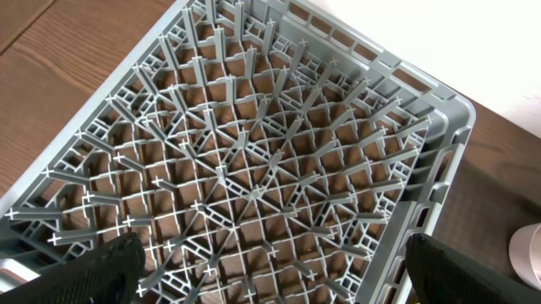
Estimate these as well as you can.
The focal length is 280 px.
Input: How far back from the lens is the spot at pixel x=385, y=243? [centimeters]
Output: 41cm.
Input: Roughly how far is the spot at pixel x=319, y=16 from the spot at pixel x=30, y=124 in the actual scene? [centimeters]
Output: 46cm.
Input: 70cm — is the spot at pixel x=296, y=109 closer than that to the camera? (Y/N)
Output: Y.
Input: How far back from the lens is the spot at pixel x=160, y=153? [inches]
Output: 16in.
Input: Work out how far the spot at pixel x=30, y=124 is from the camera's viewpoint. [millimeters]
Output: 398mm.
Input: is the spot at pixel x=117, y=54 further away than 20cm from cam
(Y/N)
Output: Y.
